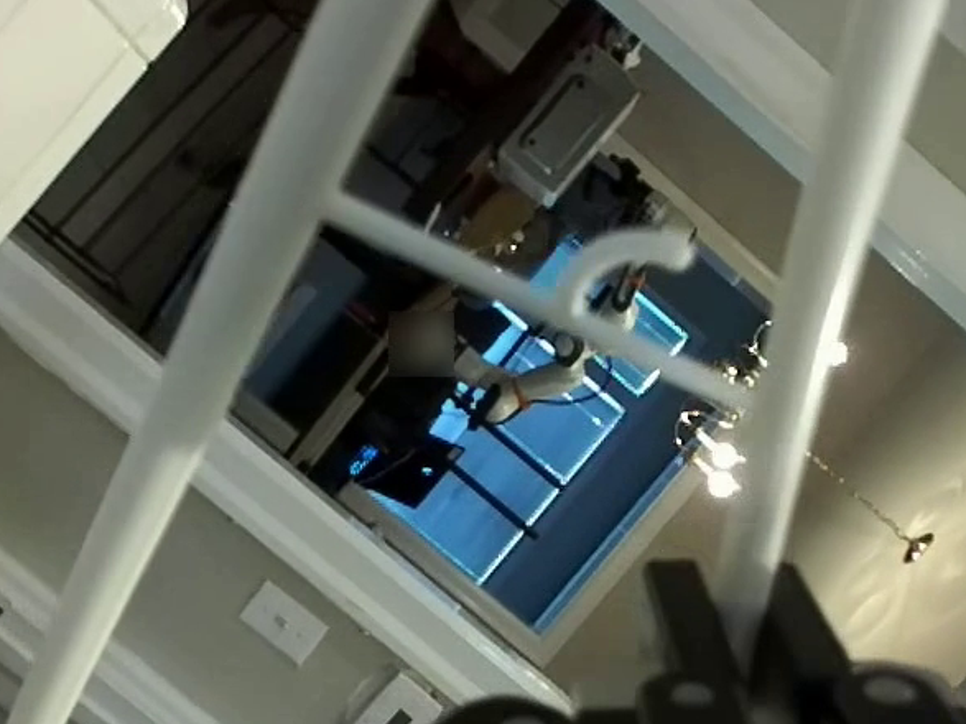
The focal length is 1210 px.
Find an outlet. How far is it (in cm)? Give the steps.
Pixel: (287, 626)
Opposite edges: (252, 597), (315, 647)
Apparent size = √((315 - 252)² + (647 - 597)²) = 80 px
True size ≈ 11.4 cm
Distance from the camera = focal length · true size / apparent size = 1210 · 11.4 / 80 = 172.4 cm
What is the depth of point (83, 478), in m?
1.684
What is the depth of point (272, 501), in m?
1.693
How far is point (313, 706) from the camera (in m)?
1.726
